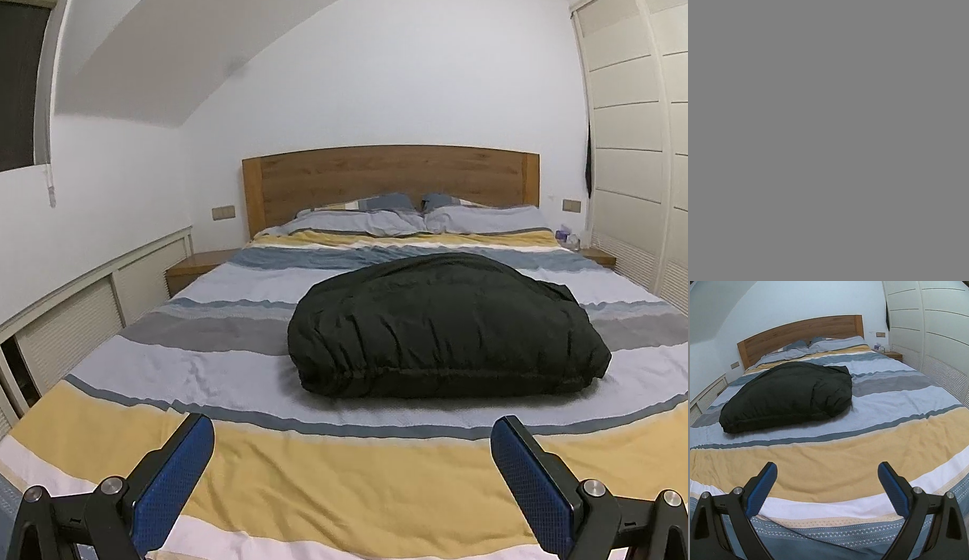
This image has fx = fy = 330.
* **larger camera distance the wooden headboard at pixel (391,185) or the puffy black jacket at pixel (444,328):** the wooden headboard
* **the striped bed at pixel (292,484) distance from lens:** 1.0 ft
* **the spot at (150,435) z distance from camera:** 1.2 ft
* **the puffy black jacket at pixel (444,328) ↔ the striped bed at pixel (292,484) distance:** 0.9 ft
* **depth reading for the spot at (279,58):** 5.4 ft
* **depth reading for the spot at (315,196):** 6.2 ft
